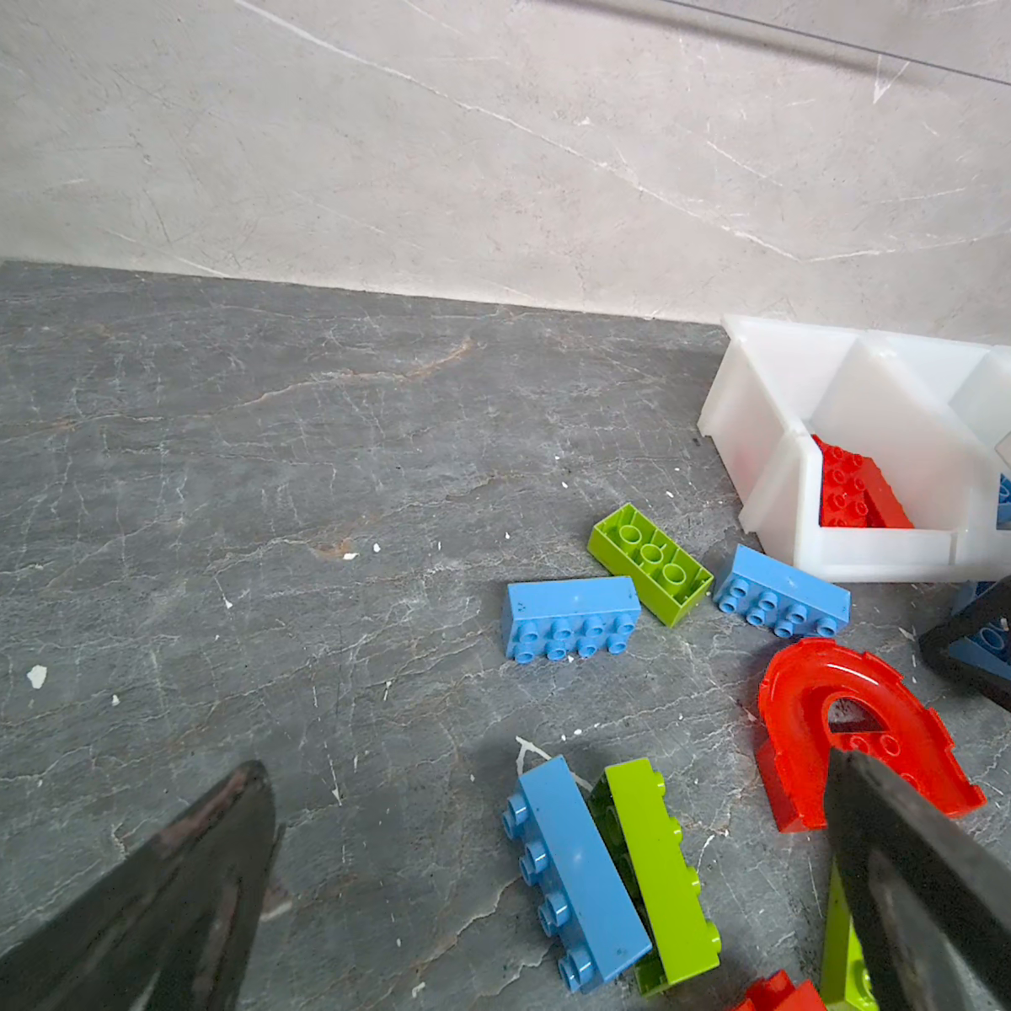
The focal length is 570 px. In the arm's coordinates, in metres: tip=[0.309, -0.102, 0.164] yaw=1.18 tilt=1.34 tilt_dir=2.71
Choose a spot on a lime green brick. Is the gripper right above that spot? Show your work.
Lime green brick: pixel (842, 966)
Spot straight below the gripper: (480, 1003)
Gap right in the image ≈ 0.127 m
Gap up in the image ≈ 0.008 m
Image right, in the arm's axes = (cos(yaw), sin(yaw)) = (cos(1.18), sin(1.18)) = (0.381, 0.925)
Image up, in the arm's axes = (-sin(yaw), cos(yaw)) = (-0.925, 0.381)
Move = gap right * image right + gap up * image up = 0.127 * (0.381, 0.925) + 0.008 * (-0.925, 0.381) = (0.041, 0.121) m
New position = tip + move = (0.309, -0.102) + (0.041, 0.121) = (0.350, 0.019) m
Length of the move = sqrt(0.041^2 + 0.121^2) = 0.128 m
Lined up (within 0.02 m)? 0.128 >= 0.02, so no
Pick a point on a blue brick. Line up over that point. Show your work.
Blue brick: pixel (561, 616)
Spot straight below the gripper: (480, 1003)
Gap right in the image ≈ 0.022 m
Gap up in the image ≈ 0.124 m
Image right, in the arm's axes = (cos(yaw), sin(yaw)) = (cos(1.18), sin(1.18)) = (0.381, 0.925)
Image up, in the arm's axes = (-sin(yaw), cos(yaw)) = (-0.925, 0.381)
Move = gap right * image right + gap up * image up = 0.022 * (0.381, 0.925) + 0.124 * (-0.925, 0.381) = (-0.106, 0.068) m
New position = tip + move = (0.309, -0.102) + (-0.106, 0.068) = (0.203, -0.034) m
Length of the move = sqrt((-0.106)^2 + 0.068^2) = 0.126 m
Already lined up (within 0.02 m)? 0.126 >= 0.02, so no
